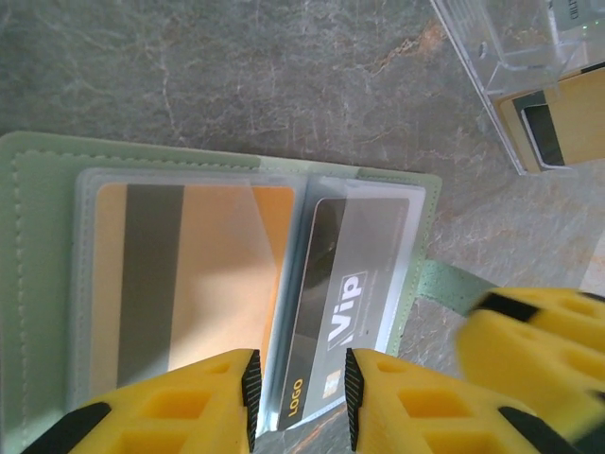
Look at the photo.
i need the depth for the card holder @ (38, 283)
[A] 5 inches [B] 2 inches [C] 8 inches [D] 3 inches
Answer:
D
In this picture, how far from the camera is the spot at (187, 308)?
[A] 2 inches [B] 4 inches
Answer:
B
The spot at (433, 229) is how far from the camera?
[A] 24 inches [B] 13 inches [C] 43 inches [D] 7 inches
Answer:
D
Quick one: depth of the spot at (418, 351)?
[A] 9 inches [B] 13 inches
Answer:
A
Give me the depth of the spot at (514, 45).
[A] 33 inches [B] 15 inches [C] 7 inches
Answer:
C
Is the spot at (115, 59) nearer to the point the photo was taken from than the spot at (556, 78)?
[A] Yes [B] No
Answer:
A
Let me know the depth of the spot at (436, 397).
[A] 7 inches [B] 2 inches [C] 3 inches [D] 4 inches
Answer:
C
